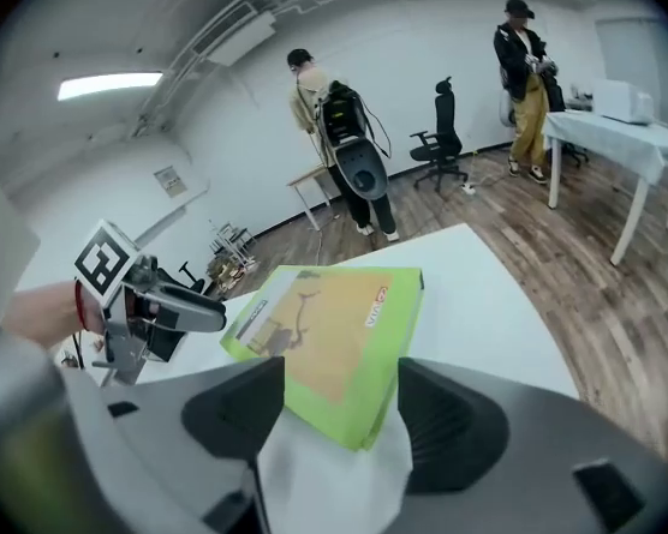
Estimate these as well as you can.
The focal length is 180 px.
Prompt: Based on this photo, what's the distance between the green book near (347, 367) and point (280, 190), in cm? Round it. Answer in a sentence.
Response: As the crow flies, the green book near (347, 367) to point (280, 190) is 343 cm.

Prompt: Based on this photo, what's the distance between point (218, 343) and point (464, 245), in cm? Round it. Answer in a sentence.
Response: As the crow flies, point (218, 343) to point (464, 245) is 42 cm.

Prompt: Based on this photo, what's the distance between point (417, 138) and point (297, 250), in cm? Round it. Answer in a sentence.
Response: As the crow flies, point (417, 138) to point (297, 250) is 242 cm.

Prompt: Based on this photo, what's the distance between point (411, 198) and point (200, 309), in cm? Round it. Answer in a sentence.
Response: As the crow flies, point (411, 198) to point (200, 309) is 225 cm.

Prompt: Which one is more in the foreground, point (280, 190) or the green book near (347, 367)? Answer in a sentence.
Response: In the comparison between point (280, 190) and the green book near (347, 367), the closer to the camera is the green book near (347, 367).

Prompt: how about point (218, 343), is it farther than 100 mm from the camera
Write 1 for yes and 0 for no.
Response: 1

